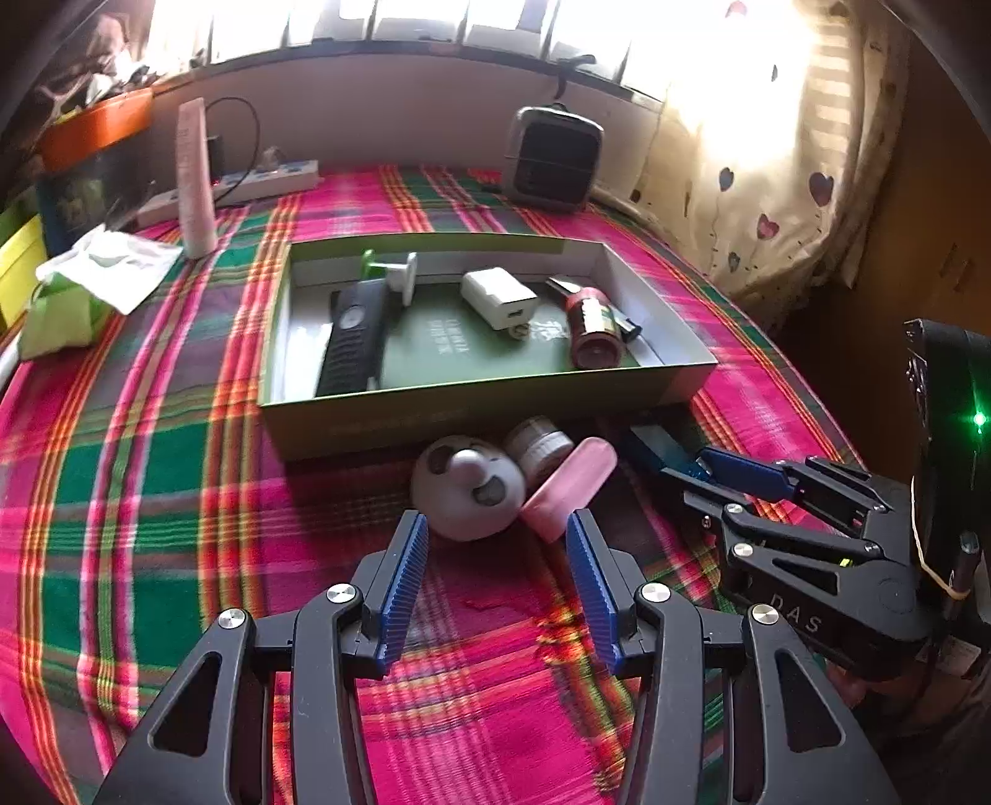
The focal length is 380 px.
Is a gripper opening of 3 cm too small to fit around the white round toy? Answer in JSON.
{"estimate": true}
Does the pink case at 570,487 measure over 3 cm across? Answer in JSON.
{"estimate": false}
